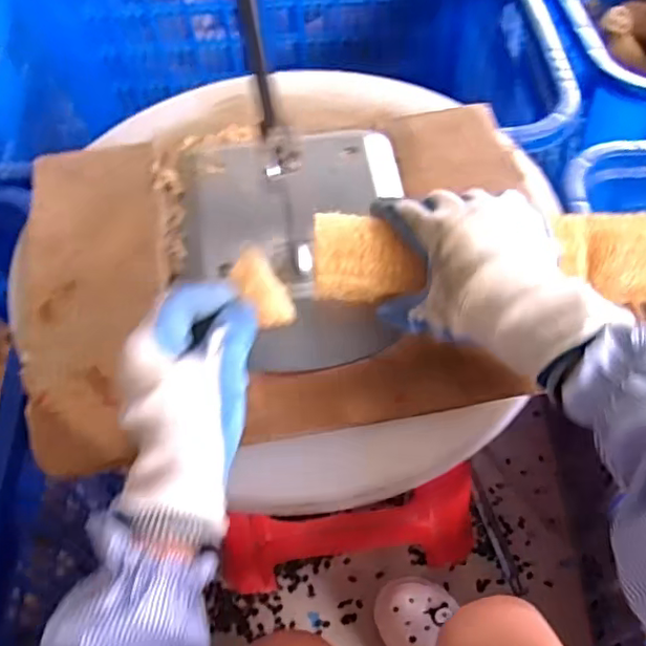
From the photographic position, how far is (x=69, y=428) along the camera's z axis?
45.1 centimetres

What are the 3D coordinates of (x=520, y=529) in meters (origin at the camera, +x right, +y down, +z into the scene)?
(0.302, 0.316, 0.864)

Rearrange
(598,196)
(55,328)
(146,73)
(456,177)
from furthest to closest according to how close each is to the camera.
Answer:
1. (146,73)
2. (598,196)
3. (456,177)
4. (55,328)

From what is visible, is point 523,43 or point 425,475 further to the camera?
point 523,43

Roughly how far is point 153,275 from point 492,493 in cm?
62.7

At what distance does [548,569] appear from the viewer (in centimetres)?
82.3

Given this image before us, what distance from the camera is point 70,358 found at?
0.493 m

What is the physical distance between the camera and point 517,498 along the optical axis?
896 mm

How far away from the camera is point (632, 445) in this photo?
302mm

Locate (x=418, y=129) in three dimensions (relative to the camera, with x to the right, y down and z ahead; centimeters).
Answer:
(9.5, -17.4, 61.0)

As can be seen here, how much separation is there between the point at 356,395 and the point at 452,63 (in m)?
1.012

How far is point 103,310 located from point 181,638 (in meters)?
0.280

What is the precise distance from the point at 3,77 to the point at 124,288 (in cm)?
67.0

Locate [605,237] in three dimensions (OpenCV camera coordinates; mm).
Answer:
(203, -58, 431)

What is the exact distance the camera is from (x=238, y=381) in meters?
0.387

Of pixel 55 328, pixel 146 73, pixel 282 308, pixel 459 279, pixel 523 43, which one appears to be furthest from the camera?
pixel 146 73

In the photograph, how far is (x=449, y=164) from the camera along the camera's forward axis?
57.9 cm

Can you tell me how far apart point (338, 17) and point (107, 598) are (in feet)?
3.934

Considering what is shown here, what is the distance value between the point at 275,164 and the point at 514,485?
0.732 metres

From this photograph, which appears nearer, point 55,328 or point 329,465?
point 329,465

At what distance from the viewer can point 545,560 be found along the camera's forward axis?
0.831 metres

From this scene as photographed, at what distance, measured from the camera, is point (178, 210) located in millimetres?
569
